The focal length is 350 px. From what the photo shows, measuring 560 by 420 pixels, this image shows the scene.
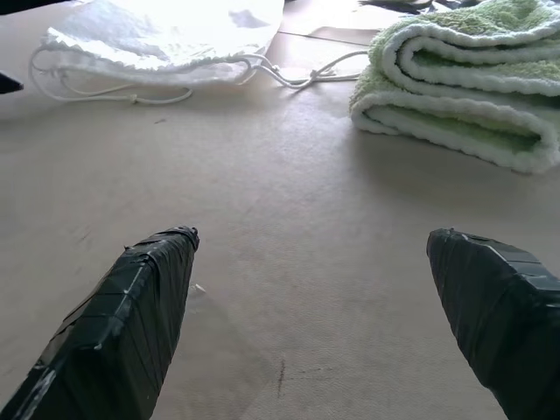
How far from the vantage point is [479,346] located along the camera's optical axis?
0.241 ft

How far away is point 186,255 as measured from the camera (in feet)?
0.313

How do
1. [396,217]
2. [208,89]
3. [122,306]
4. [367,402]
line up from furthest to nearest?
1. [208,89]
2. [396,217]
3. [367,402]
4. [122,306]

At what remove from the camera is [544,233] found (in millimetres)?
154

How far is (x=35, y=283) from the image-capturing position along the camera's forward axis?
0.144 m

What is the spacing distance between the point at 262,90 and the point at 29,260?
0.197 metres

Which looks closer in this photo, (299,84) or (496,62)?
(496,62)

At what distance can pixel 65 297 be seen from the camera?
13.8 centimetres

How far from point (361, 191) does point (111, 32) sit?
27.7 centimetres

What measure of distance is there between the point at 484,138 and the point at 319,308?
143mm

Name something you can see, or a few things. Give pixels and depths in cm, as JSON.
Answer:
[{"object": "towel", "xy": [472, 97], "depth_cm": 19.3}]

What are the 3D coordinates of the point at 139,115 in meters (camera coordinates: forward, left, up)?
(0.256, 0.102, 0.071)

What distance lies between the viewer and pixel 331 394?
0.110 meters

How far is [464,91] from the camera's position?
19.7cm

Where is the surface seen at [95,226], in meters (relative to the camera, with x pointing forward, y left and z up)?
(0.169, 0.089, -0.008)

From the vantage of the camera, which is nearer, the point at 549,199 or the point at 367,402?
the point at 367,402

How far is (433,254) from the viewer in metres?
0.098

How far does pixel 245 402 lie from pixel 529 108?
0.200 m
